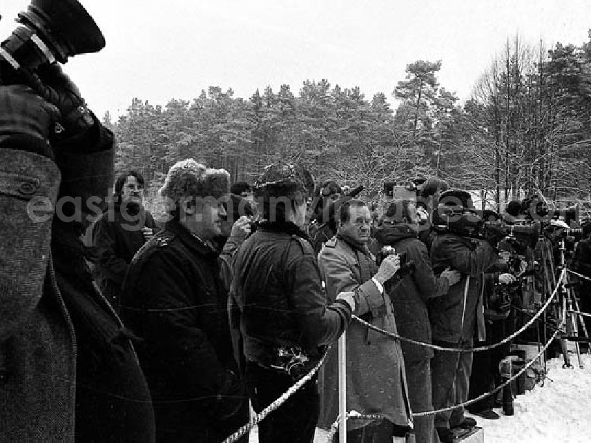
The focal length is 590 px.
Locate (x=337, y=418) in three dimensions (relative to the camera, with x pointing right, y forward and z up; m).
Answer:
(0.29, 4.02, -1.35)

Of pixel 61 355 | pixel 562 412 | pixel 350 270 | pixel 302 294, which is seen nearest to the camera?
pixel 61 355

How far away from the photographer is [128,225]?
5448mm

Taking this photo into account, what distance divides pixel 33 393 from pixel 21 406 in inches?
1.3

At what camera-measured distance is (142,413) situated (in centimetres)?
161

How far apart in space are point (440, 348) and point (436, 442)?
120 centimetres

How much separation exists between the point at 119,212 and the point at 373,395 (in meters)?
2.90

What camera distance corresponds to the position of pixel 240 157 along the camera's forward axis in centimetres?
4366

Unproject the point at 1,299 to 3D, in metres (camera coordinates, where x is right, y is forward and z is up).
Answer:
(-0.53, 1.06, -0.14)

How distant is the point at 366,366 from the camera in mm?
4251

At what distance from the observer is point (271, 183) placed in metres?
3.30

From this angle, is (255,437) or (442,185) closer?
(255,437)

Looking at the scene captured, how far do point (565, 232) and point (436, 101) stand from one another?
3734 cm

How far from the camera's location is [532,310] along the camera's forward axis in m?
8.26

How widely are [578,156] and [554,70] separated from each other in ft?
17.4

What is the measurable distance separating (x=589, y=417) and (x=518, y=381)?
0.94m

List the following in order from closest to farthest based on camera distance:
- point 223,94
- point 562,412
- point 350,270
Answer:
1. point 350,270
2. point 562,412
3. point 223,94

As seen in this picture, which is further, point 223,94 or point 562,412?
point 223,94

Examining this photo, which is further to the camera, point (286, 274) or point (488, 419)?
point (488, 419)

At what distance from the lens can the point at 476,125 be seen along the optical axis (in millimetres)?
36817

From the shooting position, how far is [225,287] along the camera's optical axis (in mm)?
3033

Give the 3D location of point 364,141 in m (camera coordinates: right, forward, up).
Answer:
(4.81, 41.21, 5.59)

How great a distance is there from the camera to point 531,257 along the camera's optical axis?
770 centimetres
